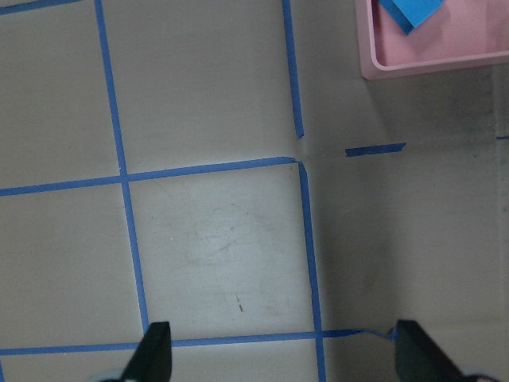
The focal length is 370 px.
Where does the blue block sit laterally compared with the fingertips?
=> right by 15.5 centimetres
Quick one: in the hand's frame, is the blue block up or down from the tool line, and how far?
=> up by 22.6 centimetres
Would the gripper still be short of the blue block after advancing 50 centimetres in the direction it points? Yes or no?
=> no
